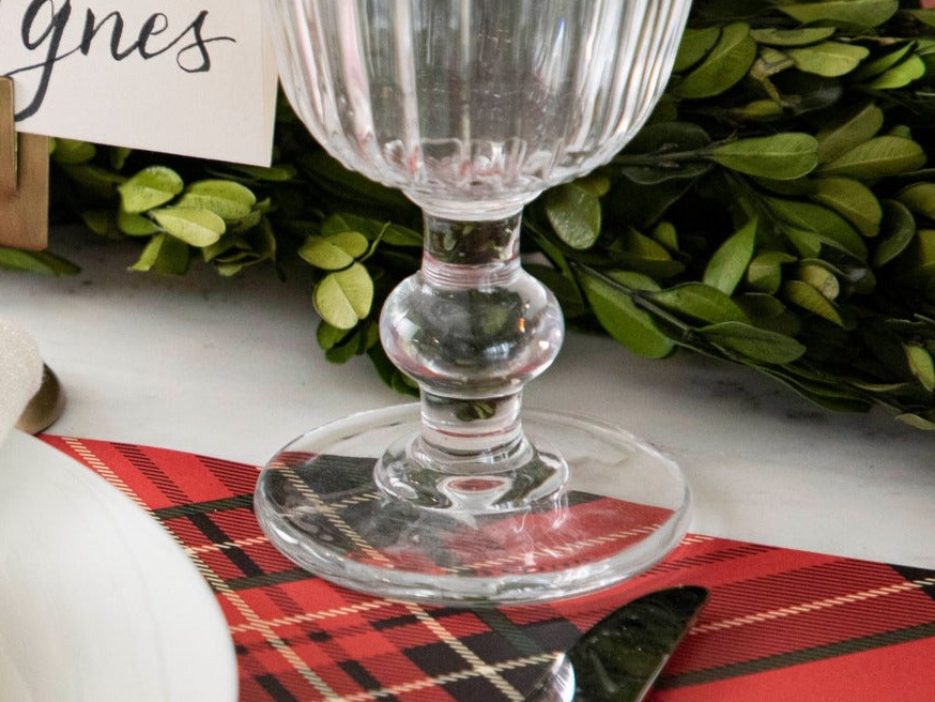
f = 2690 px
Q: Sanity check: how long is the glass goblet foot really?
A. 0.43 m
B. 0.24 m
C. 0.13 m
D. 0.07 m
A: D
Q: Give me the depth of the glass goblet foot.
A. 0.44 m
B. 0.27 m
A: A
